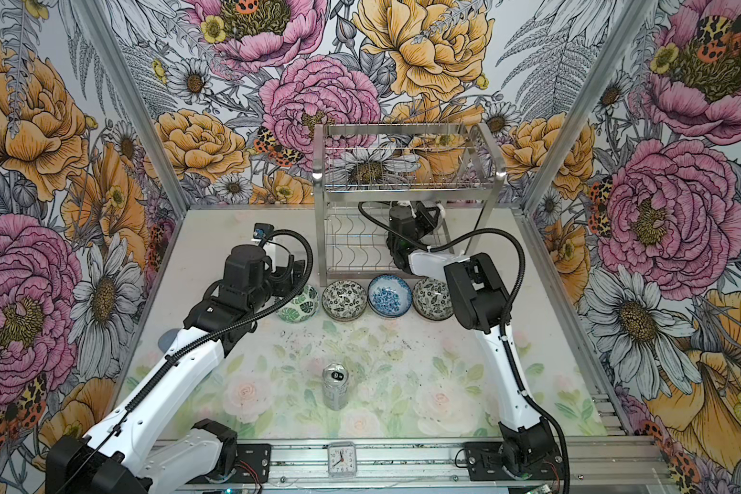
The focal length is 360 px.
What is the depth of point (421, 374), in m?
0.87
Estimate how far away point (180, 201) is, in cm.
121.1
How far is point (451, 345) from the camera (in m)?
0.92
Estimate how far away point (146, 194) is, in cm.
104.3
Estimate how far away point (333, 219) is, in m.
1.16
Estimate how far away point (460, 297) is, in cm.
68.1
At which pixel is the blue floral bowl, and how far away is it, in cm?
(390, 296), 97.5 cm
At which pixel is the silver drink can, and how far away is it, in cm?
(335, 376), 72.9 cm
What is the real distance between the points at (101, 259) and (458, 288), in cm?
79.8
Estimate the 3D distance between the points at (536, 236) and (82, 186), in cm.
130.2
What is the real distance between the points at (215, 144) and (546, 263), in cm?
108.4
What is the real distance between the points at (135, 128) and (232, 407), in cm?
76.7
